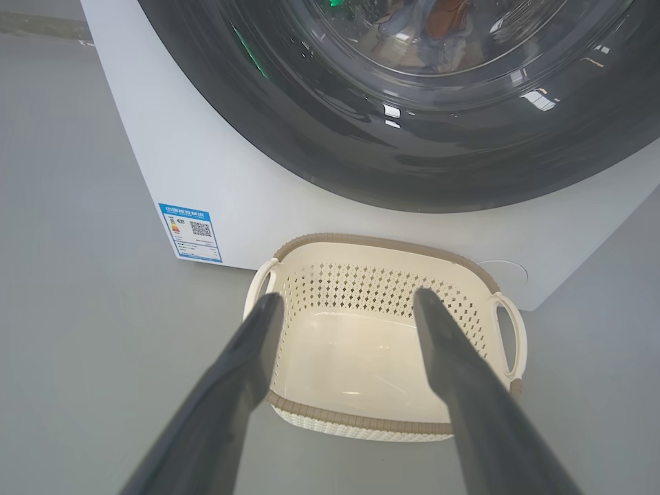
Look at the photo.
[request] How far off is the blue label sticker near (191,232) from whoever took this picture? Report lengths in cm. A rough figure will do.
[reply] Roughly 48 centimetres.
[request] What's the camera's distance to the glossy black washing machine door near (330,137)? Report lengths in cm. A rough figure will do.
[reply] Depth: 30 centimetres.
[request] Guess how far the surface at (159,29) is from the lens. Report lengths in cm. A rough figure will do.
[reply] Its depth is about 25 centimetres.
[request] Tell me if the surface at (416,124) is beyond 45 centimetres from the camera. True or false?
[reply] false
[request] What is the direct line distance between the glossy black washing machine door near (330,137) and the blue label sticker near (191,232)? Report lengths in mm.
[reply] They're about 273 millimetres apart.
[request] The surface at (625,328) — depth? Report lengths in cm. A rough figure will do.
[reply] Around 52 centimetres.
